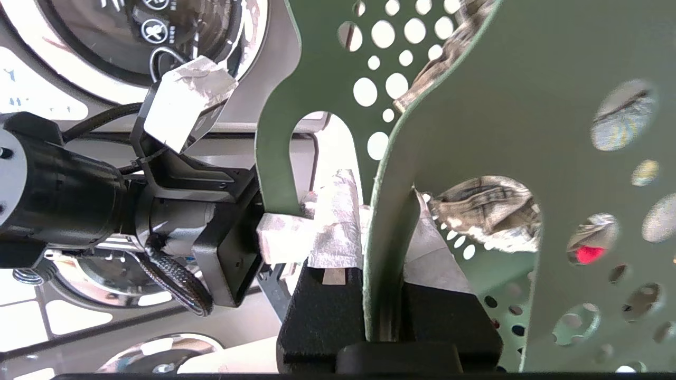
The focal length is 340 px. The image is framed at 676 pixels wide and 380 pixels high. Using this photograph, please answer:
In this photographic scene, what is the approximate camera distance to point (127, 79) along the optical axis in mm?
774
